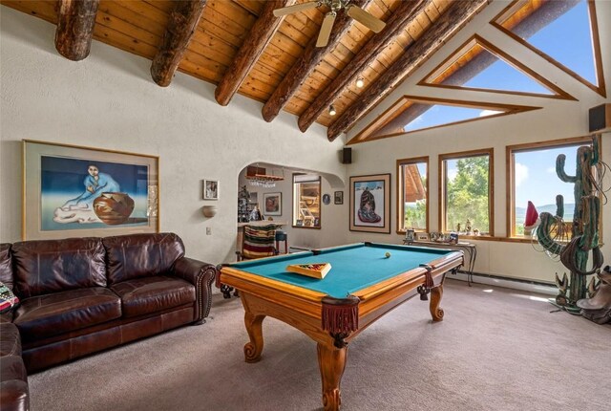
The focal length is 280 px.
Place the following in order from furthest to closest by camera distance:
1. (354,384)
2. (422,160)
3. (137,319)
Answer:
(422,160)
(137,319)
(354,384)

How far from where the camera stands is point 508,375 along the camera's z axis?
225 centimetres

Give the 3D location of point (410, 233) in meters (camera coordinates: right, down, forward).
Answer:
(2.03, 0.54, 5.34)

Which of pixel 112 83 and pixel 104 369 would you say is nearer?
pixel 104 369

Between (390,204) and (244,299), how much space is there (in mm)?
4528

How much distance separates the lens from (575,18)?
4.14 metres

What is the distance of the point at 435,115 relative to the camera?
558 cm

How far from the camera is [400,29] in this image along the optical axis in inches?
162

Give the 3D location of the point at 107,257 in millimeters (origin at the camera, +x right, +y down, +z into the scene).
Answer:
(-2214, 582, 3096)

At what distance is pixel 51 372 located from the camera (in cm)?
227

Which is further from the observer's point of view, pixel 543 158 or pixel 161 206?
pixel 543 158

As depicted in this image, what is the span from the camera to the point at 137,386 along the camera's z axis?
6.87 feet

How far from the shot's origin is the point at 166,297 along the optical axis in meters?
2.87

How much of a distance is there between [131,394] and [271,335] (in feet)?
4.21

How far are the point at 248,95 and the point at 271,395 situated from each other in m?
4.40

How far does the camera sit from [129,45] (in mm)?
3484

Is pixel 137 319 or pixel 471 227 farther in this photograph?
pixel 471 227

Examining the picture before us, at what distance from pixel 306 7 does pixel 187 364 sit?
3.35 meters

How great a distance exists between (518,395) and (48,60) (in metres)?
5.35

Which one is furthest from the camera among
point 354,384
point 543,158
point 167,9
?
point 543,158

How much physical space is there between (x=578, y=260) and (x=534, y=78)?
2.91 metres

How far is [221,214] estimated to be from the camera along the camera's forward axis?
4523mm

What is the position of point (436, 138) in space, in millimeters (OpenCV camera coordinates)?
(2602, -1334, 5488)
